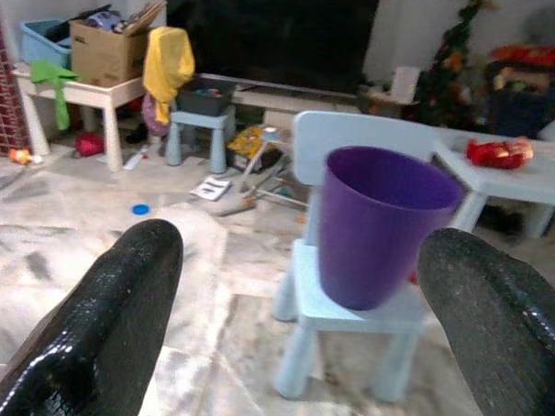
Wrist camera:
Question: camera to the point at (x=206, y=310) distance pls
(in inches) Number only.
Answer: 44.3

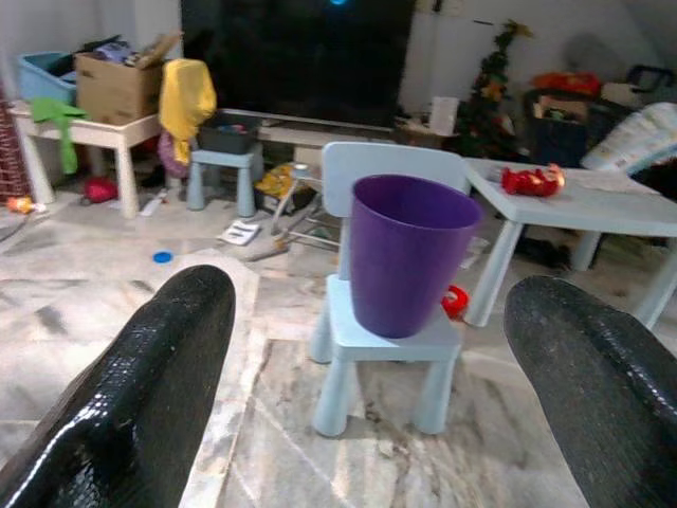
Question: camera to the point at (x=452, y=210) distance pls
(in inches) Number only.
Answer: 38.5

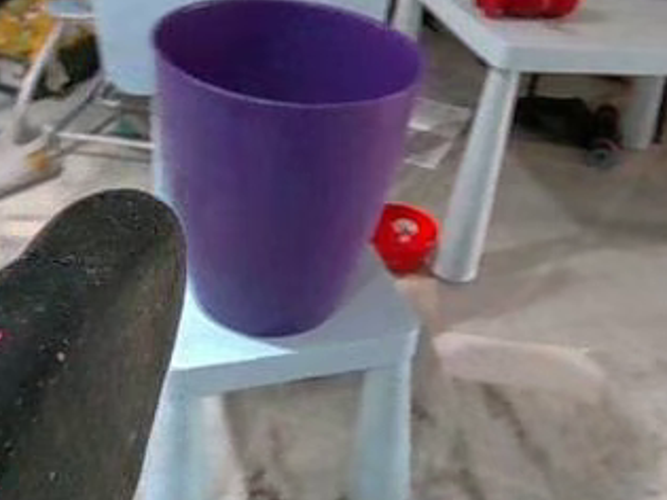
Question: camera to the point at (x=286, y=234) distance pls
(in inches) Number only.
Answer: 33.8

